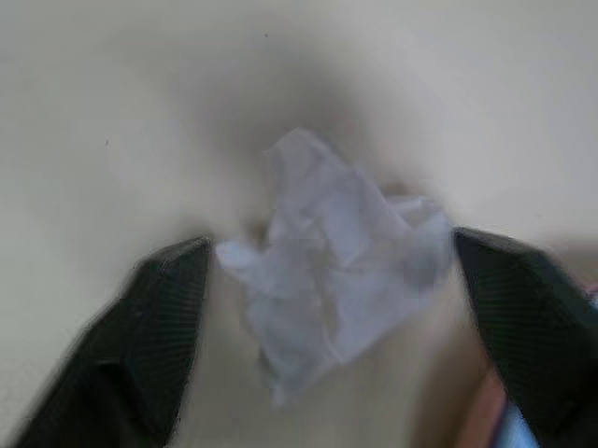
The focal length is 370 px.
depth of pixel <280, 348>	0.089m
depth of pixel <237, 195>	0.106m
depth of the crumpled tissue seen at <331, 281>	0.091m
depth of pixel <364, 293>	0.093m
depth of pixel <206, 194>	0.105m
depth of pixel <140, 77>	0.107m
